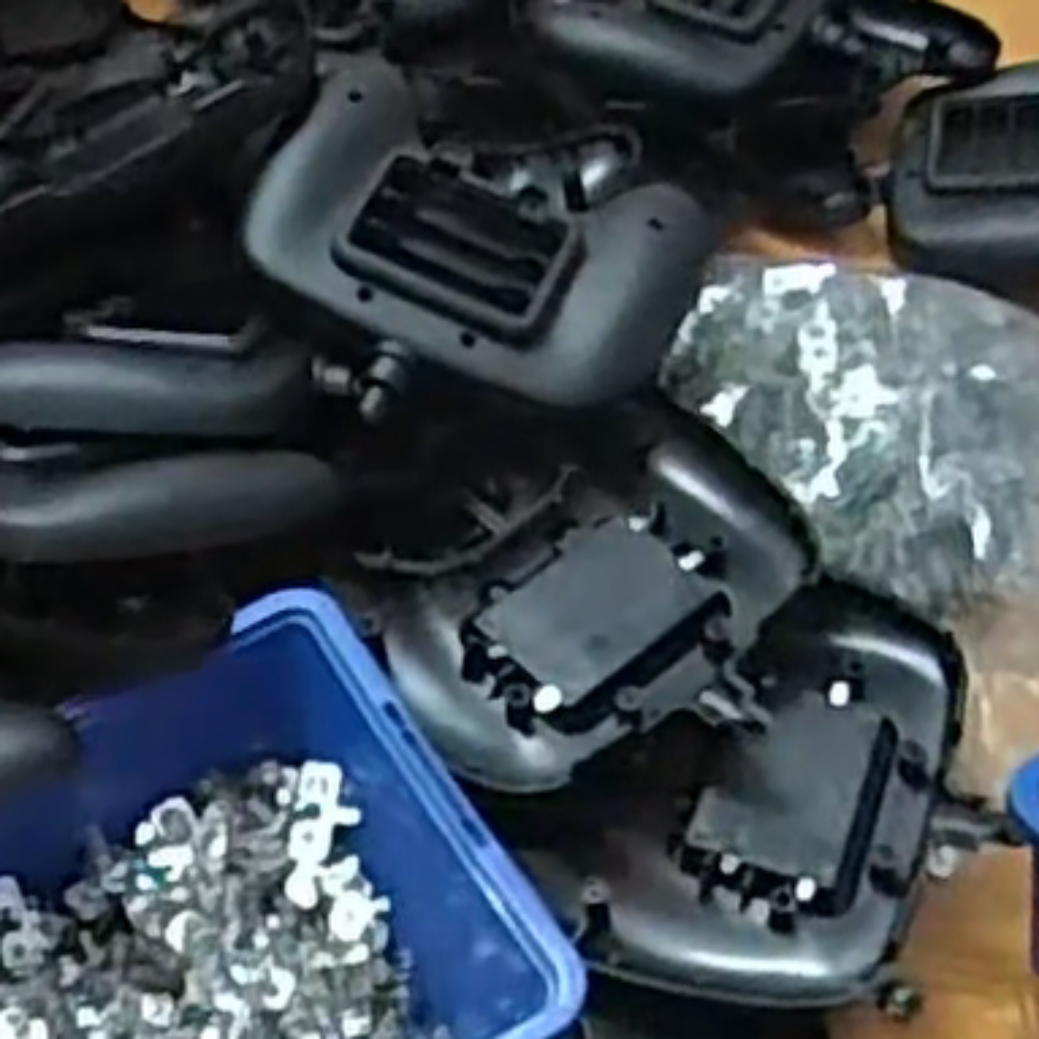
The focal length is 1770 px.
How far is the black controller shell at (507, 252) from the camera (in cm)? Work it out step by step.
Opposite edges: (272, 154), (676, 330)
Real size ≈ 12.1 cm
Size in pixels = √((676 − 272)² + (330 − 154)²) = 441 px
Distance = focal length × real size / size in pixels = 1770 × 12.1 / 441 = 48.6 cm
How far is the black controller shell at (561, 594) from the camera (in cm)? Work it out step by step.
Opposite edges: (403, 702), (779, 490)
Real size ≈ 10.7 cm
Size in pixels = √((779 − 403)² + (702 − 490)²) = 432 px
Distance = focal length × real size / size in pixels = 1770 × 10.7 / 432 = 43.8 cm
